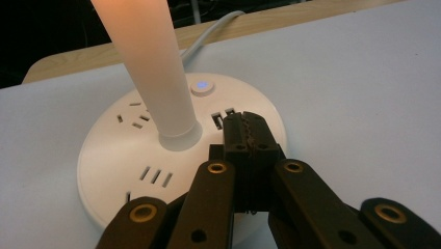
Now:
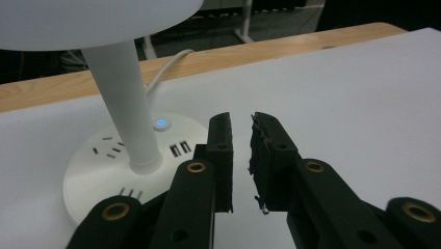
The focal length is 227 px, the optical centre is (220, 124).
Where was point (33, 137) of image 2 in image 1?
[67, 105]
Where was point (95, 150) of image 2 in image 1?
[119, 118]
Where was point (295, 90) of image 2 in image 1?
[387, 49]
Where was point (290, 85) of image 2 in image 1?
[378, 42]
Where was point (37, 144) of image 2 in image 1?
[70, 113]
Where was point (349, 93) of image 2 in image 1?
out of view
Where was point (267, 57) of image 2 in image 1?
[340, 13]
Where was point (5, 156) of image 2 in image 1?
[40, 124]
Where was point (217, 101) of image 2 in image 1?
[275, 64]
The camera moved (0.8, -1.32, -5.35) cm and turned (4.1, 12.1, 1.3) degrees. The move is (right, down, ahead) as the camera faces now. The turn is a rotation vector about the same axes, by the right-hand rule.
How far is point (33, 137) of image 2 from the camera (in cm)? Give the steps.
Same point in image 1: (67, 105)
Lens distortion: small
Corrected for the turn = (67, 105) rotated by (-4.1, -12.1, -1.3) degrees = (-15, 124)
Parallax in x = -15 - 33 = -48 px
Pixels from centre = -15 - 220 = -235 px
Depth = (focal length * move right - pixels from centre * move ahead) / parallax = (227 * 0.8 - (-235) * (-5.35)) / (-48) = (181.6 - 1257.25) / (-48) = -1075.65 / (-48) = 22.4 cm
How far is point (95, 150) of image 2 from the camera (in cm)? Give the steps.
Same point in image 1: (119, 118)
Lens distortion: small
Corrected for the turn = (119, 118) rotated by (-4.1, -12.1, -1.3) degrees = (54, 138)
Parallax in x = 54 - 95 = -41 px
Pixels from centre = 54 - 220 = -166 px
Depth = (focal length * move right - pixels from centre * move ahead) / parallax = (227 * 0.8 - (-166) * (-5.35)) / (-41) = (181.6 - 888.1) / (-41) = -706.5 / (-41) = 17.2 cm
